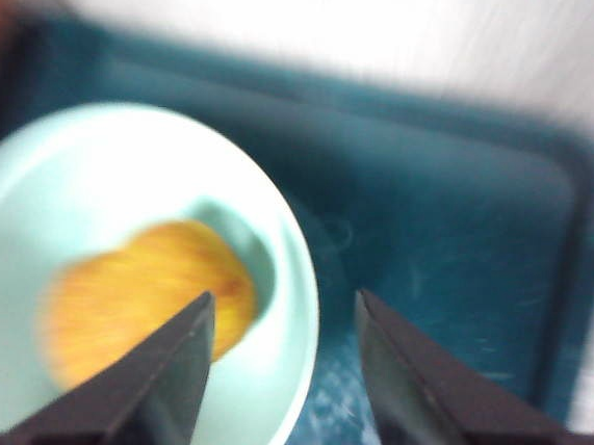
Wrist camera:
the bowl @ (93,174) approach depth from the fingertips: 0.05 m
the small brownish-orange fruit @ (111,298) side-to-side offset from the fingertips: left 0.06 m
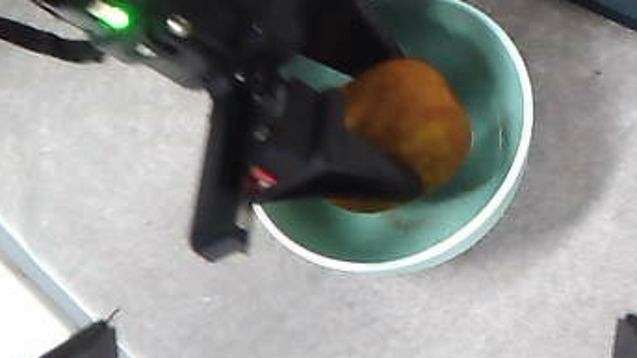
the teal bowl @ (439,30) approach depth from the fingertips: 0.23 m
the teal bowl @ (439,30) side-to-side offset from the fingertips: right 0.03 m
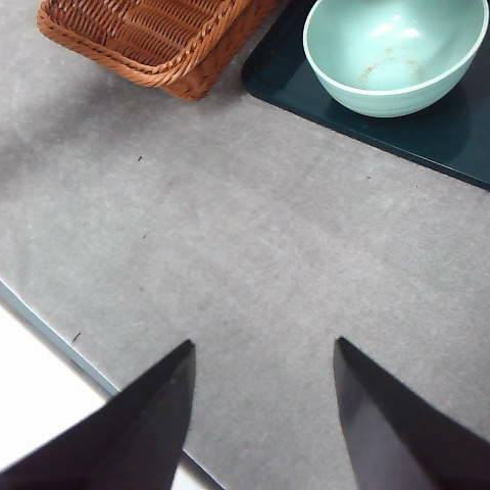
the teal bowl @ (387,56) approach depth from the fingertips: 0.29 m
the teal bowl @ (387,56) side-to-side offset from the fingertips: right 0.10 m
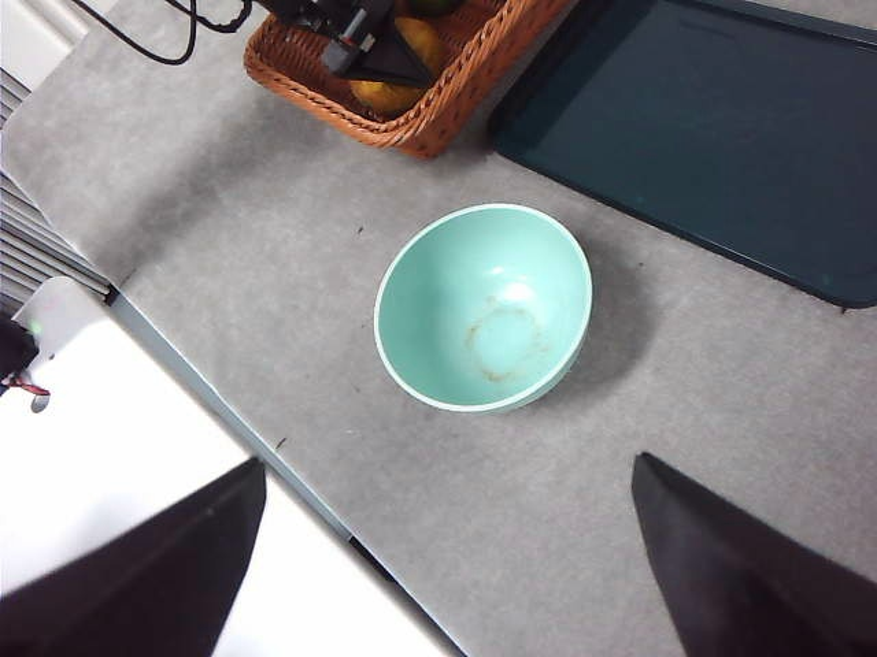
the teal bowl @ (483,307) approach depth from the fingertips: 0.26 m
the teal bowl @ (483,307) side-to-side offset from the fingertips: right 0.02 m
